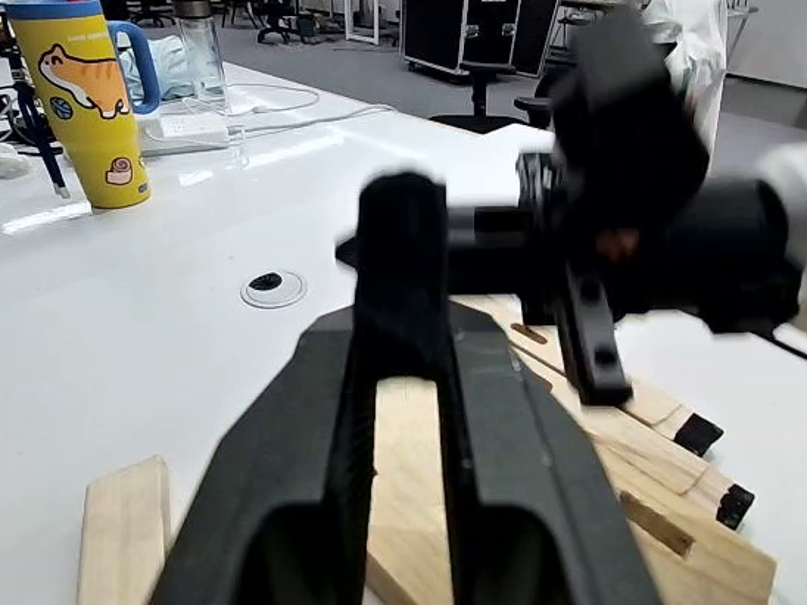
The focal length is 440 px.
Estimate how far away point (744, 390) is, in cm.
32.4
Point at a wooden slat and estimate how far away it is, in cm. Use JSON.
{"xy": [127, 517], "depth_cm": 21.8}
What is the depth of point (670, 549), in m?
0.213
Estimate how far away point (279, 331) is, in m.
0.357
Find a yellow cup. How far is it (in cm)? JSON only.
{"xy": [64, 37], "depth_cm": 42.3}
